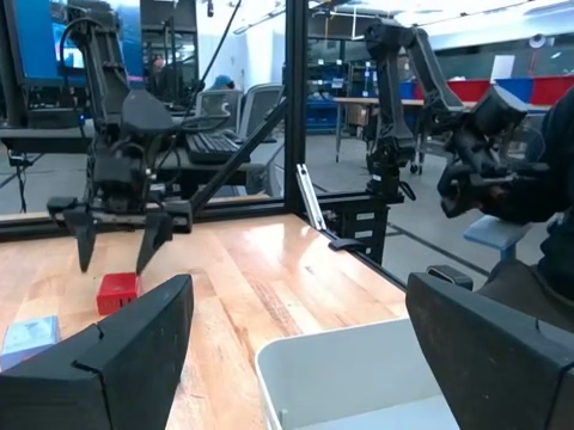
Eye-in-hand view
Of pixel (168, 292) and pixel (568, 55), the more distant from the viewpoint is pixel (568, 55).
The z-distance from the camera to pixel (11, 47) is 0.966 m.
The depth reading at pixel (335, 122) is 5.261 m.
